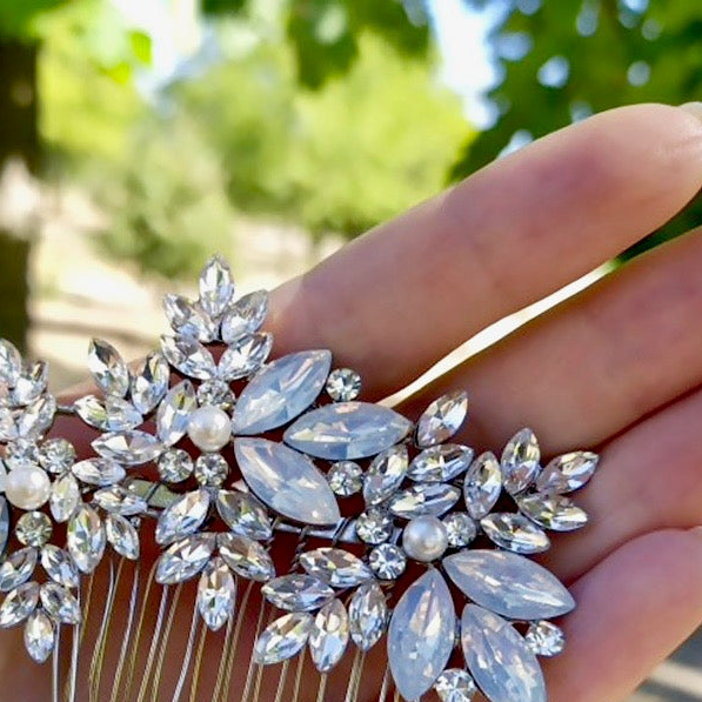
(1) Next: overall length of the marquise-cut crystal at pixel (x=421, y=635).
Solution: Roughly 1.6 cm.
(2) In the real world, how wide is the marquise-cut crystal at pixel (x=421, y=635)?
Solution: Roughly 0.8 cm.
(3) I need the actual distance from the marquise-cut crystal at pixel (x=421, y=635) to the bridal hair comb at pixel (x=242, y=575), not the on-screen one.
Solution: Roughly 2.3 cm.
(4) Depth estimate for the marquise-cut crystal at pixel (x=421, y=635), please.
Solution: Roughly 20.6 cm.
